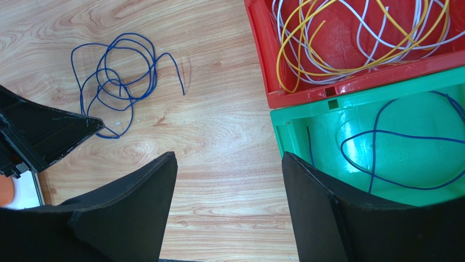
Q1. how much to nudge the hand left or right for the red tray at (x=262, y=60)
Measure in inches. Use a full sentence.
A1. The arm's lateral step to align the jaws with the red tray at (x=262, y=60) is 1.3 inches to the right.

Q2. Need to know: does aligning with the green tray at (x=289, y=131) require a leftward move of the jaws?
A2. no

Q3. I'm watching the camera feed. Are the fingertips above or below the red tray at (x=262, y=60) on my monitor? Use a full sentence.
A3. In the photo, the fingertips are below the red tray at (x=262, y=60).

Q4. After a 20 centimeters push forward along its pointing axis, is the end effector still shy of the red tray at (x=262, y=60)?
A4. no

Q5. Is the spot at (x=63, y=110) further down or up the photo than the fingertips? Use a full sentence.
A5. In the photo, the spot at (x=63, y=110) appears further up.

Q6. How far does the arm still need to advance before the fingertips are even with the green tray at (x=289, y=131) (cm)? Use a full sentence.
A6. For the fingertips to be even with the green tray at (x=289, y=131), the arm must advance 5.9 centimeters.

